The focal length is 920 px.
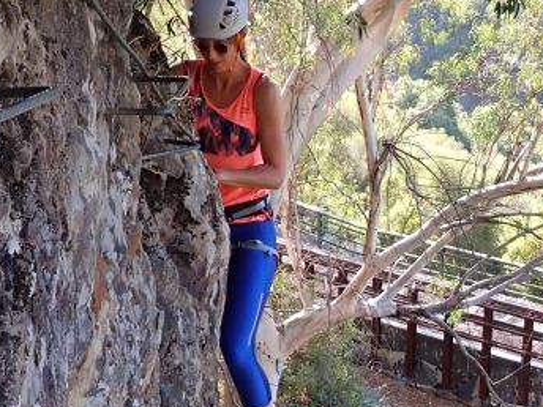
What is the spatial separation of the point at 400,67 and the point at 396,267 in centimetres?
681

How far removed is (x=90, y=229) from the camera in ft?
10.1

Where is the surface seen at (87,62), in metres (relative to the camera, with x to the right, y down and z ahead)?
(-0.61, -0.48, 3.20)

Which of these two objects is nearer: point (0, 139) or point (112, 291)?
point (0, 139)

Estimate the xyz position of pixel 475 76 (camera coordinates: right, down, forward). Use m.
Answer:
(2.16, -1.33, 9.51)

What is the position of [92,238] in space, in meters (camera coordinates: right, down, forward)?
(-0.58, 0.12, 3.09)

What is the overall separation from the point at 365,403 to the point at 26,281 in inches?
357

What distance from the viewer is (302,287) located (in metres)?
8.43

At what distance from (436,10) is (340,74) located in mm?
4330

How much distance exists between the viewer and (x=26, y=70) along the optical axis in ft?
8.91

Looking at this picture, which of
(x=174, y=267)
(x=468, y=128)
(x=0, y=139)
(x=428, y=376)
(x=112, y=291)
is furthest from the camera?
(x=428, y=376)

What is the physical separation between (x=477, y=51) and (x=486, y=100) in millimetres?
875

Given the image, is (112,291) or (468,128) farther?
(468,128)

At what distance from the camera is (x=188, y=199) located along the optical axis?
4148 millimetres

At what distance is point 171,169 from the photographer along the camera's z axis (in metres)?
4.13

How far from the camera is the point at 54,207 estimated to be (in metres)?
2.77

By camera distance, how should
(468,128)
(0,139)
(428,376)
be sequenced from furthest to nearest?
(428,376) > (468,128) > (0,139)

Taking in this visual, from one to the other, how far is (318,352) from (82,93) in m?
8.32

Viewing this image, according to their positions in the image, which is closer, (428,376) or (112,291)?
(112,291)

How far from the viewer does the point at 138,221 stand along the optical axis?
3670 millimetres

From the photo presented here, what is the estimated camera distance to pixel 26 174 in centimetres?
266

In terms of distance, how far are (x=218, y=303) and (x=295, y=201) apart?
171 inches

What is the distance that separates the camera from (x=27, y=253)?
258cm
